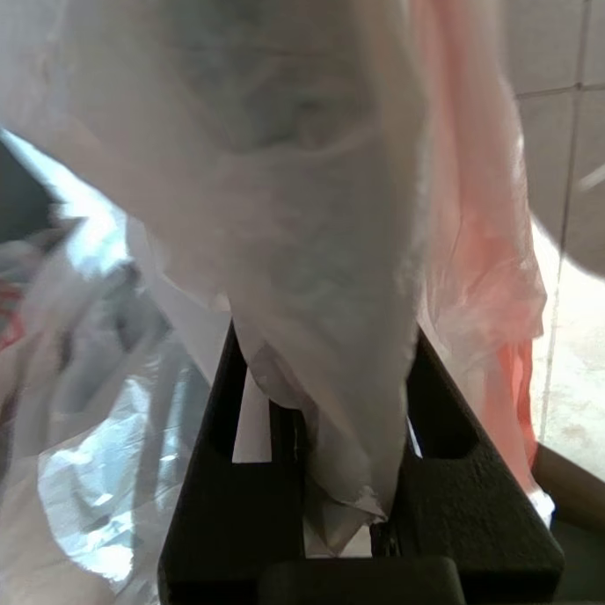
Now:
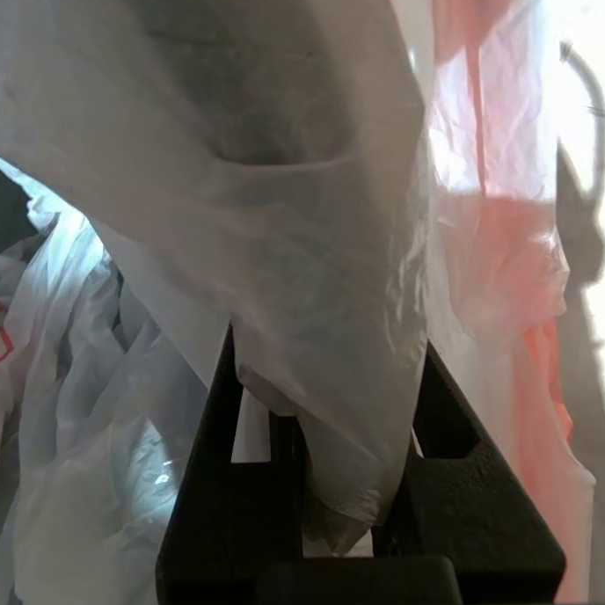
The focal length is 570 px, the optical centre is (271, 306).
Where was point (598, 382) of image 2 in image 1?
out of view
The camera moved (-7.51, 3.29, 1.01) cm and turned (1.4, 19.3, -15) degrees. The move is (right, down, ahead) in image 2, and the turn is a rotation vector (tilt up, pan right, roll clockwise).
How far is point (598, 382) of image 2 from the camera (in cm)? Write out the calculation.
Match in image 1: out of view, so can't triangulate
Depth ≈ 45.6 cm
